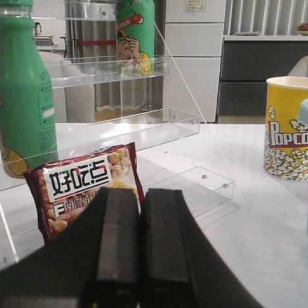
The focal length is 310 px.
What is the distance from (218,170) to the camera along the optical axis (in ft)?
2.116

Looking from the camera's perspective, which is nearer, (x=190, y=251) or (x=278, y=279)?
(x=190, y=251)

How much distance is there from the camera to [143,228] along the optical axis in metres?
0.094

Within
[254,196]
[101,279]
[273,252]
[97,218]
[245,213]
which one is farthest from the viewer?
[254,196]

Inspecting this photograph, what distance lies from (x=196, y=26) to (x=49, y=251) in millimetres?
3348

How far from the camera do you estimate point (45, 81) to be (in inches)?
13.71

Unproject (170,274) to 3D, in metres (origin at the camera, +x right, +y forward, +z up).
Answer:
(0.004, 0.073, -0.027)

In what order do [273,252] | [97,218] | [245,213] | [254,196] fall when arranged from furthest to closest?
[254,196] > [245,213] > [273,252] > [97,218]

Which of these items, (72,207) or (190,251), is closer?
(190,251)

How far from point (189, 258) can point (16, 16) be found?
1.060 feet

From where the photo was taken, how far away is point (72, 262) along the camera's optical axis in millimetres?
73

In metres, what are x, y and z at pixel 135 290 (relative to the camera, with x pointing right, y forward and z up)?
(-0.004, 0.073, -0.031)

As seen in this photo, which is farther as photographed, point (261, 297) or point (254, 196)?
point (254, 196)

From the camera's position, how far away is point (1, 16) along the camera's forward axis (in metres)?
0.313

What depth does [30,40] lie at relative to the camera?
1.091 ft

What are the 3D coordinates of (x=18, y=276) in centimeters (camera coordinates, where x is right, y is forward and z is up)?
(-2.8, 6.6, -2.5)

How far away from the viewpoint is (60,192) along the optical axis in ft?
1.128

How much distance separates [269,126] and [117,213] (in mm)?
548

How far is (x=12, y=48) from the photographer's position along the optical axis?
1.070ft

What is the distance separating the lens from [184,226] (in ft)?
0.307

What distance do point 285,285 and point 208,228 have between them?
0.124 metres
